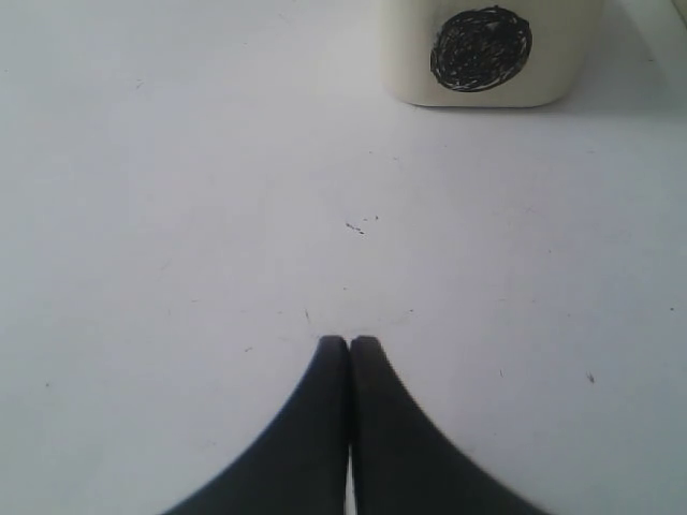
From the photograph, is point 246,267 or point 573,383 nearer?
point 573,383

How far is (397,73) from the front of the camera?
0.391 m

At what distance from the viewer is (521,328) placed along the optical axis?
268 millimetres

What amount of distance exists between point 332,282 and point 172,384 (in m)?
0.096

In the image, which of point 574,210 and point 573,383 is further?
point 574,210

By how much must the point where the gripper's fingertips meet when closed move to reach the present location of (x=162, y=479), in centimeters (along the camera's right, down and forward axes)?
(-7.5, 6.9, 10.0)

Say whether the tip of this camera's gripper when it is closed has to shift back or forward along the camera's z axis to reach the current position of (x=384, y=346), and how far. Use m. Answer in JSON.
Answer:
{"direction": "forward", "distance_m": 0.142}

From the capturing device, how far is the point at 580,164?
359 mm

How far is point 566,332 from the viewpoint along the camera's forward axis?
0.266 metres

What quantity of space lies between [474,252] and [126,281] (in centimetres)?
19.7

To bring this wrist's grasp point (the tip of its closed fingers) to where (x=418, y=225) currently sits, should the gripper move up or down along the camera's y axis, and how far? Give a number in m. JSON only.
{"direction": "up", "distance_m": 0.037}

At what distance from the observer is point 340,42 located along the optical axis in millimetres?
485

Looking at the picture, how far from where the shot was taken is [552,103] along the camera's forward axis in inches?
16.02

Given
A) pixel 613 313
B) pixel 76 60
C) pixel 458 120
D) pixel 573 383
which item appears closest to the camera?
pixel 573 383

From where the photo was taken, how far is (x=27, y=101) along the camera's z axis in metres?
0.428

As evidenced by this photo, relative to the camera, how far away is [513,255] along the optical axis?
30.2 cm

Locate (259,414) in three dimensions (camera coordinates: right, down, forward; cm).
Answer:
(-3.7, 8.1, 23.8)

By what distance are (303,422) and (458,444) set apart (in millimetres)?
167

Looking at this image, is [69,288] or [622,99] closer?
[69,288]

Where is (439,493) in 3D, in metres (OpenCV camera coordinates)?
(0.012, 0.031, 0.063)

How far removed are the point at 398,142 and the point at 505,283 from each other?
13.9 cm

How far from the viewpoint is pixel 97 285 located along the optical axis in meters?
0.293

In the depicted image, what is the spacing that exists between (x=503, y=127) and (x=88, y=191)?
0.960 feet

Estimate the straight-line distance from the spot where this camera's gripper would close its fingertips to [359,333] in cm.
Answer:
14.9

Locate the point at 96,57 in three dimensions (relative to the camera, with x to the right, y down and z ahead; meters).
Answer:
(-0.219, -0.157, 0.476)

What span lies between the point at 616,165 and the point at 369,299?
20.2 cm

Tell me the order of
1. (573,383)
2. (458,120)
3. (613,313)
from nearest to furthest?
1. (573,383)
2. (613,313)
3. (458,120)
